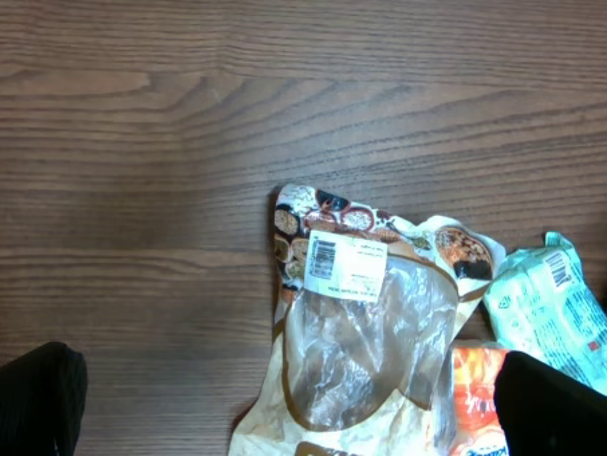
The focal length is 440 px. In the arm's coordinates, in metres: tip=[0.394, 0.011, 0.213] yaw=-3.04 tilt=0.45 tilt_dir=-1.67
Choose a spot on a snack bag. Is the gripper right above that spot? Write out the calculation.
Snack bag: pixel (375, 272)
Going straight down, the gripper lands at: (256, 258)
Offset right in the image: about 0.072 m
Offset up in the image: about -0.003 m
Image right, in the arm's axes = (cos(yaw), sin(yaw)) = (cos(-3.04), sin(-3.04)) = (-0.995, -0.101)
Image up, in the arm's axes = (-sin(yaw), cos(yaw)) = (0.101, -0.995)
Move = offset right * image right + offset up * image up = 0.072 * (-0.995, -0.101) + (-0.003) * (0.101, -0.995) = (-0.072, -0.004) m
New position = tip + move = (0.394, 0.011) + (-0.072, -0.004) = (0.322, 0.007) m
Distance to move = sqrt((-0.072)^2 + (-0.004)^2) = 0.072 m
Lined up (within 0.02 m)? 0.072 >= 0.02, so no
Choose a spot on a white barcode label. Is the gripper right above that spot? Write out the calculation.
White barcode label: pixel (346, 263)
Going straight down, the gripper lands at: (256, 258)
Offset right in the image: about 0.054 m
Offset up in the image: about 0.003 m
Image right, in the arm's axes = (cos(yaw), sin(yaw)) = (cos(-3.04), sin(-3.04)) = (-0.995, -0.101)
Image up, in the arm's axes = (-sin(yaw), cos(yaw)) = (0.101, -0.995)
Move = offset right * image right + offset up * image up = 0.054 * (-0.995, -0.101) + 0.003 * (0.101, -0.995) = (-0.053, -0.008) m
New position = tip + move = (0.394, 0.011) + (-0.053, -0.008) = (0.341, 0.003) m
Distance to move = sqrt((-0.053)^2 + (-0.008)^2) = 0.054 m
Lined up (within 0.02 m)? 0.054 >= 0.02, so no
